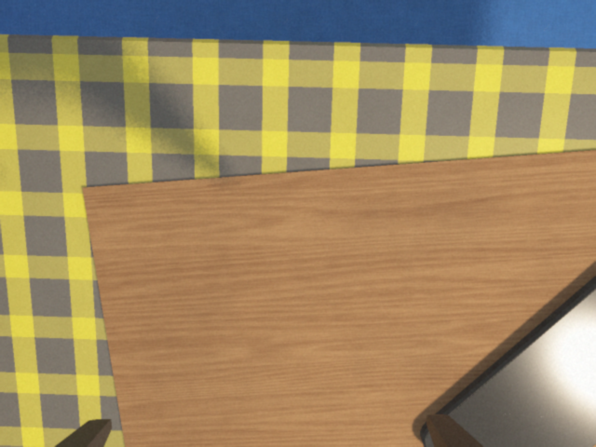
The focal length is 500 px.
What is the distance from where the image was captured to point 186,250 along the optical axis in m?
0.276

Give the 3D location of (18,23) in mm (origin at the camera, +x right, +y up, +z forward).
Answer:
(-613, 437, 1102)

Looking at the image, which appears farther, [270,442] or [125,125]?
[270,442]

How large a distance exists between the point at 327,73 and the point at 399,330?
14.5 centimetres

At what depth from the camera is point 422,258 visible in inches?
10.79

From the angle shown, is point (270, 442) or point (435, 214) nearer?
point (435, 214)

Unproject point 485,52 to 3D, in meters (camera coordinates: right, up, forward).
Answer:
(0.094, 0.086, 0.253)

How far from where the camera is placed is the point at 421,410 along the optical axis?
293mm

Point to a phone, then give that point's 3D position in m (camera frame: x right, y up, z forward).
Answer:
[537, 386], at (0.133, -0.090, 0.279)

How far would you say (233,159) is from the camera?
267 millimetres

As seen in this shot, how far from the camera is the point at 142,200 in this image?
0.888 feet

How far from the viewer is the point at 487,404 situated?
28.2cm

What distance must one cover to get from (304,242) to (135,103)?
11.5 cm

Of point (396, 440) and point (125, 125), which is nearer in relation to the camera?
point (125, 125)

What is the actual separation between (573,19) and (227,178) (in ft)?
3.610

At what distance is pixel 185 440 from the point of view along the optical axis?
11.85 inches

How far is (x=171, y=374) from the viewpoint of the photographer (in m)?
0.292

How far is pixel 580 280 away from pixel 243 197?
7.43 inches
